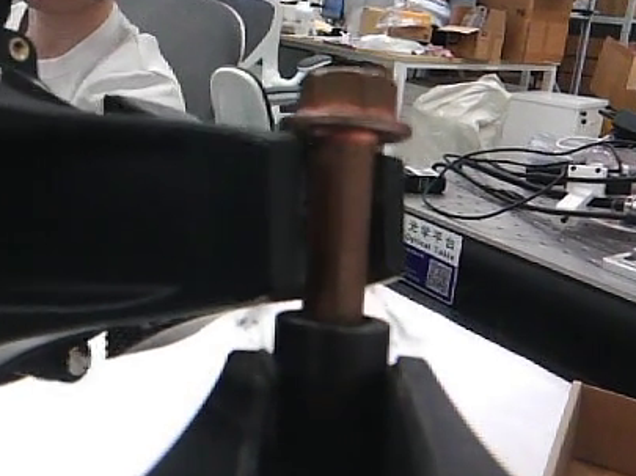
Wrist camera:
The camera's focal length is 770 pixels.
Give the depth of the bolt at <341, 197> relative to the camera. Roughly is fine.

4 in

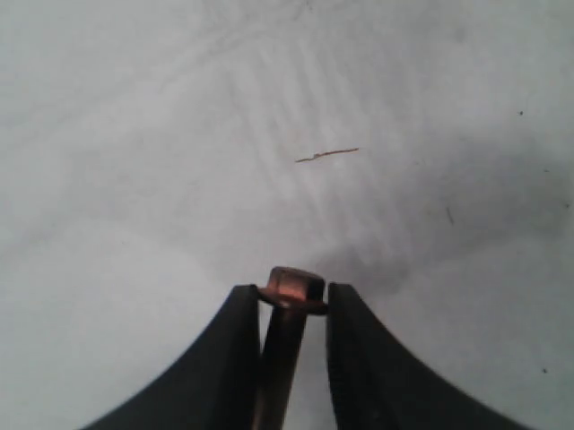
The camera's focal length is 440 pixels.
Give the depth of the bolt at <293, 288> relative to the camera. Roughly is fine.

4 in

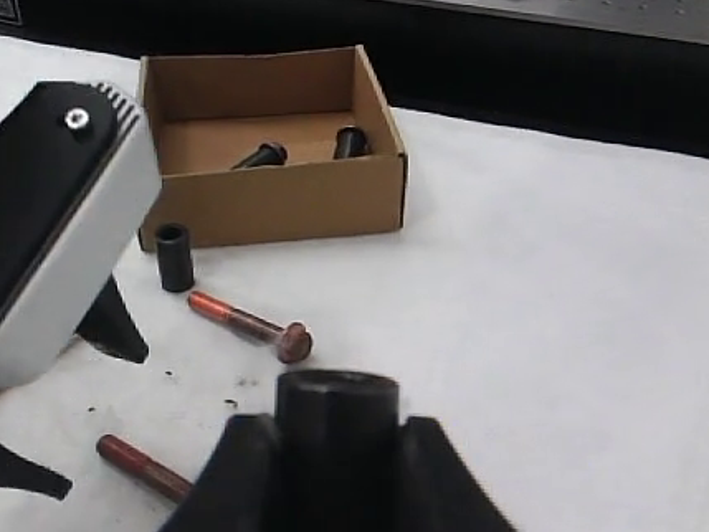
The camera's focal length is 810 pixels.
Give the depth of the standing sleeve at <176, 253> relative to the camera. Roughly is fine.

16 in

